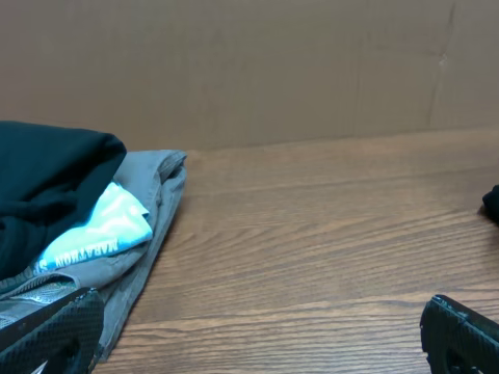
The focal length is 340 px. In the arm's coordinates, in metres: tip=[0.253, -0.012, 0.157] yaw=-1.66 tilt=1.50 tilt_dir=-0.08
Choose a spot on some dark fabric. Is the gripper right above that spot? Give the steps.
Dark fabric: pixel (22, 175)
Spot straight below the gripper: below the picture
Offset right in the picture ≈ -0.208 m
Offset up in the picture ≈ 0.183 m
Picture right, in the arm's axes = (cos(yaw), sin(yaw)) = (cos(-1.66), sin(-1.66)) = (-0.089, -0.996)
Picture up, in the arm's axes = (-sin(yaw), cos(yaw)) = (0.996, -0.089)
Move = offset right × picture right + offset up × picture up = -0.208 × (-0.089, -0.996) + 0.183 × (0.996, -0.089) = (0.201, 0.191) m
Goal = tip + move = (0.253, -0.012) + (0.201, 0.191) = (0.454, 0.179) m
Length of the move = √(0.201² + 0.191²) = 0.277 m
Lined up (within 0.02 m)? 0.277 ≥ 0.02, so no
